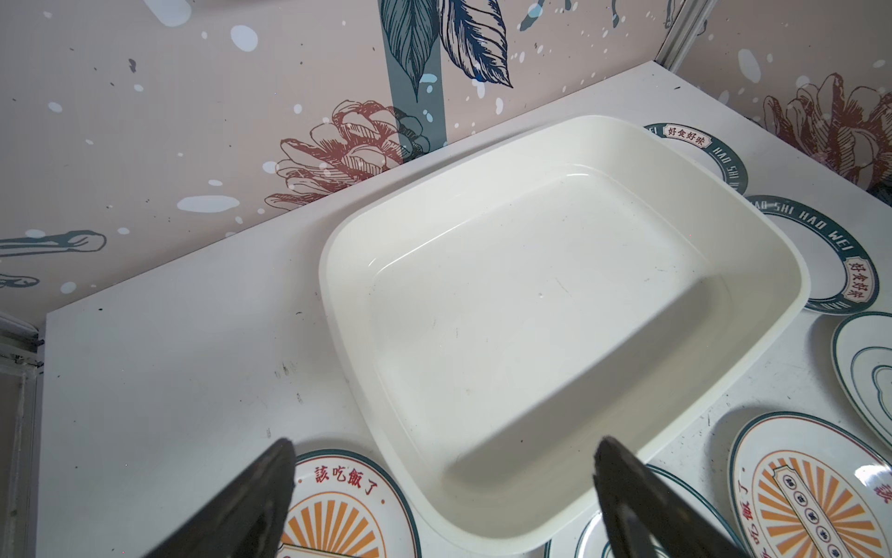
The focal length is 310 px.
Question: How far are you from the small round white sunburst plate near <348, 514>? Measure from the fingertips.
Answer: Something like 26.2 cm.

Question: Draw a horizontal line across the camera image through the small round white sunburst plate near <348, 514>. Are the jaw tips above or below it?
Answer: In the camera image, the jaw tips are above the small round white sunburst plate near <348, 514>.

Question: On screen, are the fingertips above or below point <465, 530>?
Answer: In the image, the fingertips are above point <465, 530>.

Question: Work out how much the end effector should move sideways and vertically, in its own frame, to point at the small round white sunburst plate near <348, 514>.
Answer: It's 8.5 cm left and 22.5 cm down.

